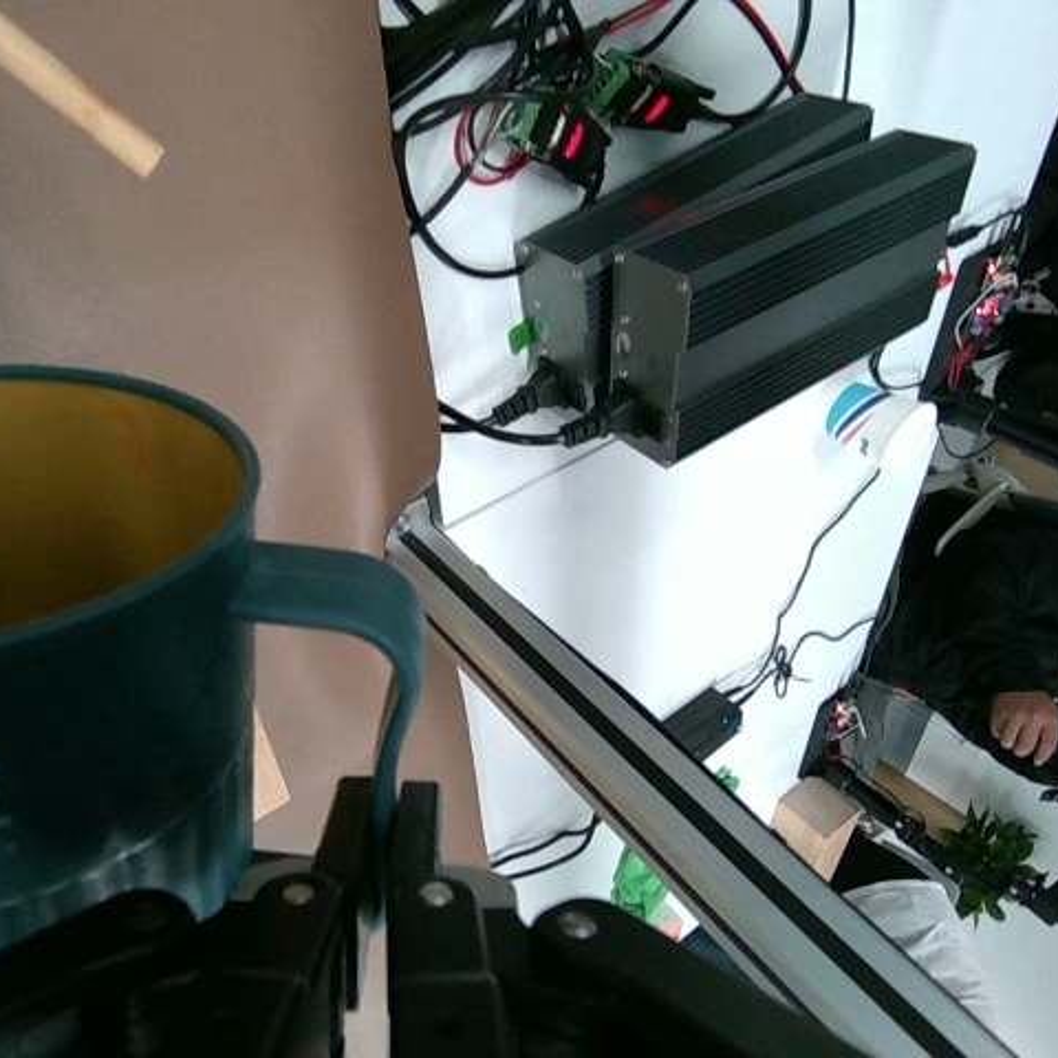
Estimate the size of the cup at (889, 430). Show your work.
Real span ≈ 9.1 cm
Edge pixels: (829, 412), (928, 443)
Apparent span = √((928 - 829)² + (443 - 412)²) = 104 px
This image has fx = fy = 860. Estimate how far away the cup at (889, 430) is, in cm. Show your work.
Depth = focal length · real span / apparent span = 860 · 9.1 / 104 = 75.2 cm
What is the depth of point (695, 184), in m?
0.50
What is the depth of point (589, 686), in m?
0.44
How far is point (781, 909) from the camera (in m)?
0.35
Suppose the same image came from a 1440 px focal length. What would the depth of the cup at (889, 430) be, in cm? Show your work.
Depth = focal length · real span / apparent span = 1440 · 9.1 / 104 = 126.0 cm
